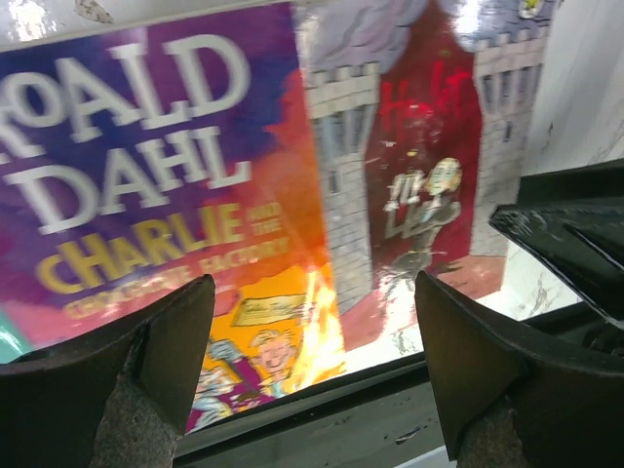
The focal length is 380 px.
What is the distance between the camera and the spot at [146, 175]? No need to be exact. roughly 139 mm
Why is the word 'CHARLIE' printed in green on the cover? It's yellow, not green.
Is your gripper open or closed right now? It's open.
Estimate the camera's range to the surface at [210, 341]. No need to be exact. roughly 185 mm
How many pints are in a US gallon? Eight pints.
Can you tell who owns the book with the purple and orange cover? No, I can't tell from the photo who owns it.
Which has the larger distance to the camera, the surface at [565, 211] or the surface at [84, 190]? the surface at [565, 211]
